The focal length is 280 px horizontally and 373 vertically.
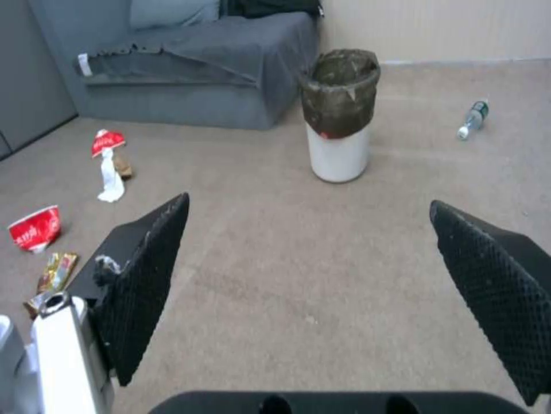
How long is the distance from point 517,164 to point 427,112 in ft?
1.273

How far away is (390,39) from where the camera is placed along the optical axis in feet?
5.256

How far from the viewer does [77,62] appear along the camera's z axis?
156.0 centimetres

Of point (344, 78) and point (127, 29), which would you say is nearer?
point (344, 78)

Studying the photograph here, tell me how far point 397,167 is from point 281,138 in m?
0.487

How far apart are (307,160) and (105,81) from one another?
3.989ft

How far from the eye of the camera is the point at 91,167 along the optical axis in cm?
131.6

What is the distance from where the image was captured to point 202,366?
59.2cm

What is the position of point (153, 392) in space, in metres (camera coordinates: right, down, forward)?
(-0.248, 0.272, 0.570)

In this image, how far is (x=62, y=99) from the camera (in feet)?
5.794

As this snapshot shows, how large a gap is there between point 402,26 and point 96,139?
1706mm

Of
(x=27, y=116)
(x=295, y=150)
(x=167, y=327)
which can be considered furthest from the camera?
(x=27, y=116)

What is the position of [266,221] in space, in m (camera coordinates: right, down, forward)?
(-0.031, 0.019, 0.874)

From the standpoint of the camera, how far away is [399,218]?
0.797 meters

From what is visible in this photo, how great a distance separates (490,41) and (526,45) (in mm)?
149

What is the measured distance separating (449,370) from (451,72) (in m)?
1.320

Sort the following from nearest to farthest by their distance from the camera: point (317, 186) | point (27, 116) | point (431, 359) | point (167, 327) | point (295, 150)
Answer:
point (431, 359) → point (167, 327) → point (317, 186) → point (295, 150) → point (27, 116)

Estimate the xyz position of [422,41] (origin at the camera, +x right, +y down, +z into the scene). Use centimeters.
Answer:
(80.7, -71.0, 154.2)

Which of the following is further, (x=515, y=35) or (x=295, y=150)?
(x=515, y=35)

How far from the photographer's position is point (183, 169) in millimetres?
1166

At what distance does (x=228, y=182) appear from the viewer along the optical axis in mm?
1048

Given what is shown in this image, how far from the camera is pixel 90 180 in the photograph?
48.41 inches

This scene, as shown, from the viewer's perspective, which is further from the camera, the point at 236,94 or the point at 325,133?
the point at 236,94
